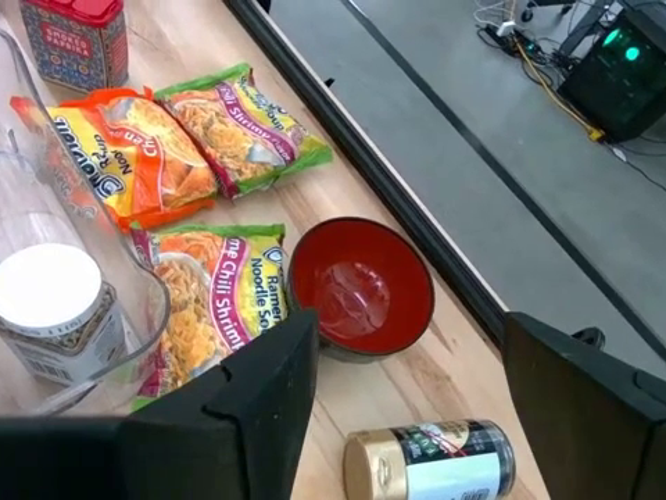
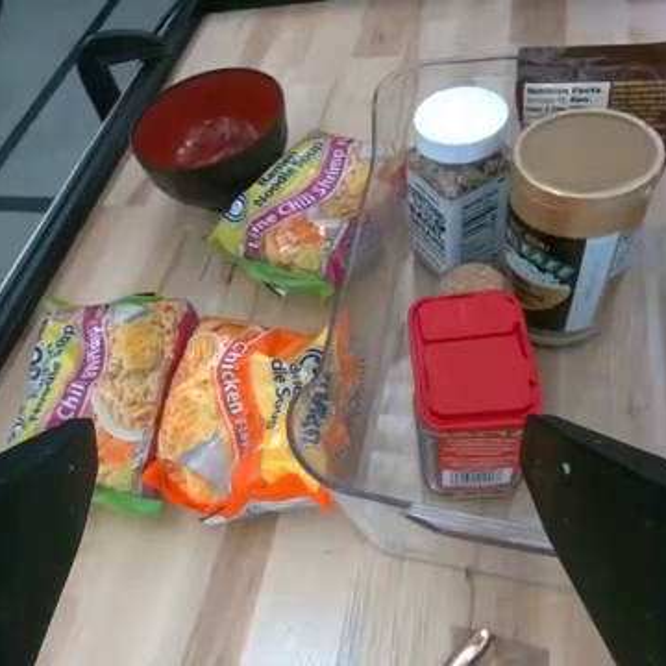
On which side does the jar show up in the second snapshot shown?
Right.
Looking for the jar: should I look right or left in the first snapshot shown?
Left.
